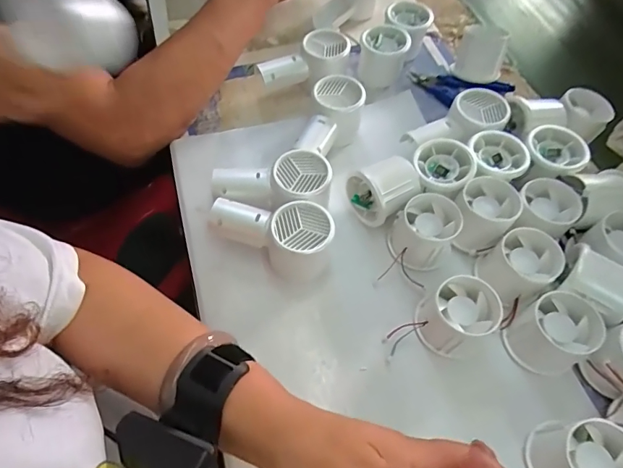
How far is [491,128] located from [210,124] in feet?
1.000

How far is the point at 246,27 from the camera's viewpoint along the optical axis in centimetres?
52.3

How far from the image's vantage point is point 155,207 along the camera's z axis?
86.9cm

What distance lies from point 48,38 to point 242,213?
199 mm

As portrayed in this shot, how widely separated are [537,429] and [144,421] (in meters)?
0.292

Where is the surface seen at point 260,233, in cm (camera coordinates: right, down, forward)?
(-4.7, 0.0, 38.8)

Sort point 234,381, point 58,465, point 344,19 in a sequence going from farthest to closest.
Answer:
point 344,19 → point 234,381 → point 58,465

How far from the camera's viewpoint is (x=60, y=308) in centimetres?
29.0

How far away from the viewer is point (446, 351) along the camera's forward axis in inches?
14.74

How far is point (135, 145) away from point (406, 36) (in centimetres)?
33.7

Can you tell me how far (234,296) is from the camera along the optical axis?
0.399m

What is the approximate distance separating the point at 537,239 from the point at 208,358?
29.8 centimetres

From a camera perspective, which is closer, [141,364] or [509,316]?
[141,364]

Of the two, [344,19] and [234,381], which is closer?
[234,381]

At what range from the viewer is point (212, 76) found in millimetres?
522

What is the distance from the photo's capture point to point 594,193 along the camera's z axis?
413 mm

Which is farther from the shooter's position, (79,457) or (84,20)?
(84,20)

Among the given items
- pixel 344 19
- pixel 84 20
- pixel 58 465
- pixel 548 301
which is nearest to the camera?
pixel 58 465

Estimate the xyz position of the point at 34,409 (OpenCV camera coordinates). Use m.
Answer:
(-0.139, 0.088, 0.207)

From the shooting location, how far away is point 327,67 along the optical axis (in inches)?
20.32

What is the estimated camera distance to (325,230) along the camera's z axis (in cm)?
37.4

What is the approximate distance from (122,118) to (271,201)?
16.6 cm

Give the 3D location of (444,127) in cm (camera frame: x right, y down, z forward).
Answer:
(13.5, -10.9, 45.6)
